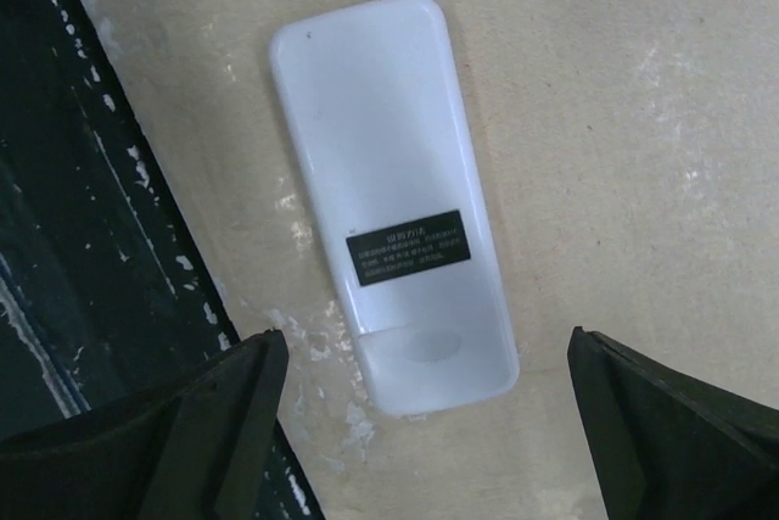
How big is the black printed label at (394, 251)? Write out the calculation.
Physical span: about 3.7 cm
Endpoints: (353, 262), (465, 233)
Span in the image = sqrt((465 - 353)^2 + (262 - 233)^2) = 116 px
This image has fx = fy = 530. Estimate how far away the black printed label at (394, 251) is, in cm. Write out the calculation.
Depth = focal length * physical span / span in the image = 530 * 3.7 / 116 = 16.9 cm
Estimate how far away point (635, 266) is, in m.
0.19
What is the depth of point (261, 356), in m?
0.12
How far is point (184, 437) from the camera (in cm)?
8.5
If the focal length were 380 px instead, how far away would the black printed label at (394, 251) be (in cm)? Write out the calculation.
Depth = focal length * physical span / span in the image = 380 * 3.7 / 116 = 12.1 cm
